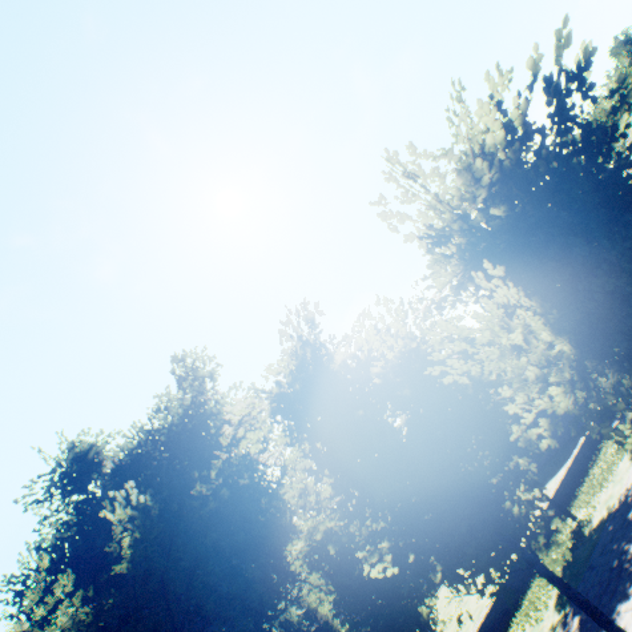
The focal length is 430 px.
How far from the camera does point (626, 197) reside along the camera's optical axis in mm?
3574

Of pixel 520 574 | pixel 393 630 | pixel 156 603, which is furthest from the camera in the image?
pixel 156 603

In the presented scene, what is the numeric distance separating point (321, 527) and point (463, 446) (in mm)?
2862

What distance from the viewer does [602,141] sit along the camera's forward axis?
329 centimetres

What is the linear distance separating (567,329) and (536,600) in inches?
619

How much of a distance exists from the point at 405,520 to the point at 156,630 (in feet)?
80.5

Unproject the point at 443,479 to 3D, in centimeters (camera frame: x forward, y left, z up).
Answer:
(741, -226, -288)

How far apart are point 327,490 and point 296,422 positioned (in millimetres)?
1785

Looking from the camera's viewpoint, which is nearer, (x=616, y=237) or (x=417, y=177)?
(x=616, y=237)

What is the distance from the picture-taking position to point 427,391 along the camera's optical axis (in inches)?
297

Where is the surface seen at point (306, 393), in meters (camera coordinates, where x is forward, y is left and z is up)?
(9.09, 0.17, -1.64)

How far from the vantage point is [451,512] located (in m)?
7.85

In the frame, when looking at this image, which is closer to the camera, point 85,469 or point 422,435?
point 422,435

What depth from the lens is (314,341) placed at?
909 centimetres

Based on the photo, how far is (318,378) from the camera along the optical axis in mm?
9381

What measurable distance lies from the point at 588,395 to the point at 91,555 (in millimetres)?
45404

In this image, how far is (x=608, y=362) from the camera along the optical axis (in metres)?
3.01

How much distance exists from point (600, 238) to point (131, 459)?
45.1 meters

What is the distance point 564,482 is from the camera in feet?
62.8

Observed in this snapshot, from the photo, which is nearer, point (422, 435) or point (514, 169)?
point (514, 169)

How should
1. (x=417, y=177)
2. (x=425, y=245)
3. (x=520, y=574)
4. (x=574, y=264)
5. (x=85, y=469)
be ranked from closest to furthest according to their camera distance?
(x=574, y=264)
(x=417, y=177)
(x=425, y=245)
(x=520, y=574)
(x=85, y=469)

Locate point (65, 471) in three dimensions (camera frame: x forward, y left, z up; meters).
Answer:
(41.91, 23.69, -14.83)

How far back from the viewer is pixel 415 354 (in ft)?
23.8
